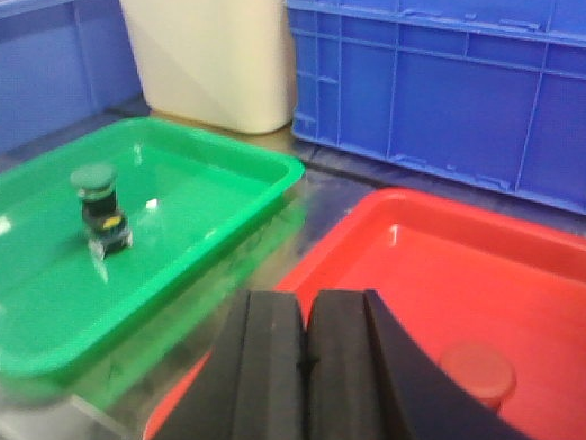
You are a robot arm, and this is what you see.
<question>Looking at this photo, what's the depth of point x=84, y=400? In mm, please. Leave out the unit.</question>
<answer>379</answer>
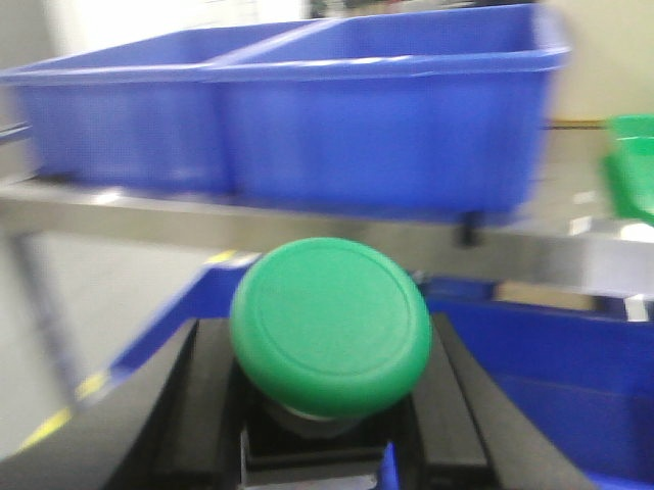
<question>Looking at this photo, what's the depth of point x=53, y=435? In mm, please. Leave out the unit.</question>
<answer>74</answer>
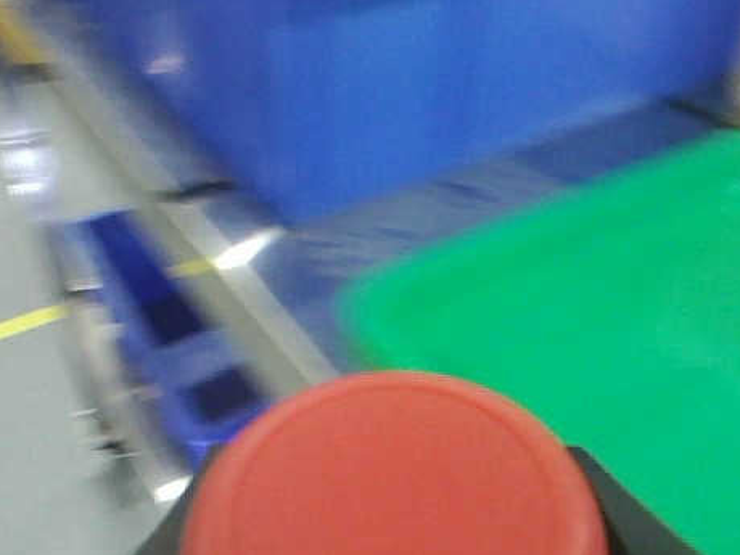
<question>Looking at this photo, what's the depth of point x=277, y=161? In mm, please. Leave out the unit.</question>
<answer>450</answer>
